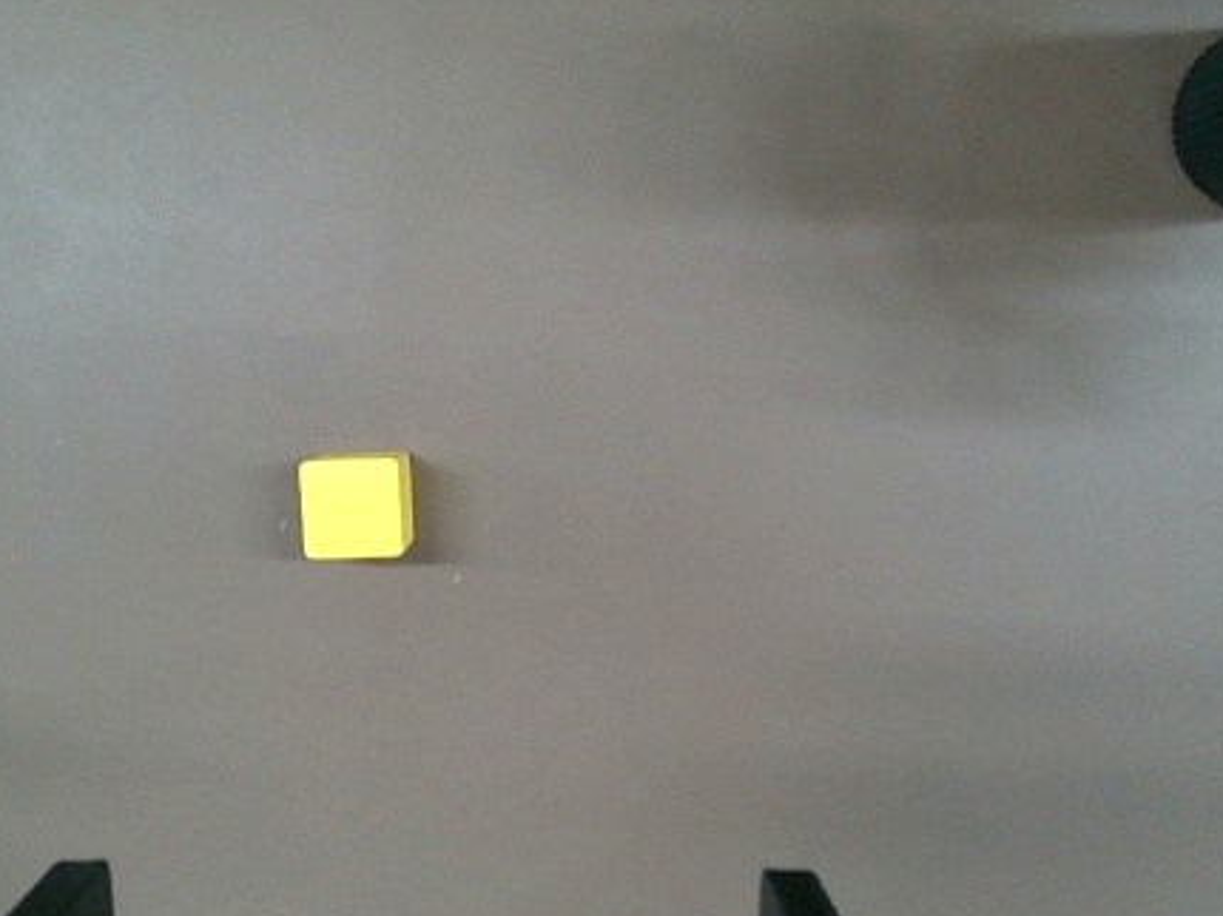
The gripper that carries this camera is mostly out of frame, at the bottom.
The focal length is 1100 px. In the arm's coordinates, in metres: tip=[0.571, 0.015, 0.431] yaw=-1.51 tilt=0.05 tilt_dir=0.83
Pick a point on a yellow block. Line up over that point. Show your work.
Yellow block: at (356, 507)
Spot straight below the gripper: (521, 544)
Gap right in the picture ≈ -0.080 m
Gap up in the picture ≈ 0.026 m
Picture right, in the arm's axes = (cos(yaw), sin(yaw)) = (cos(-1.51), sin(-1.51)) = (0.061, -0.998)
Picture up, in the arm's axes = (-sin(yaw), cos(yaw)) = (0.998, 0.061)
Move = gap right × picture right + gap up × picture up = -0.080 × (0.061, -0.998) + 0.026 × (0.998, 0.061) = (0.021, 0.081) m
Target = tip + move = (0.571, 0.015) + (0.021, 0.081) = (0.592, 0.096) m
Distance to move = √(0.021² + 0.081²) = 0.084 m
Lined up before the move (within 0.02 m)? 0.084 ≥ 0.02, so no
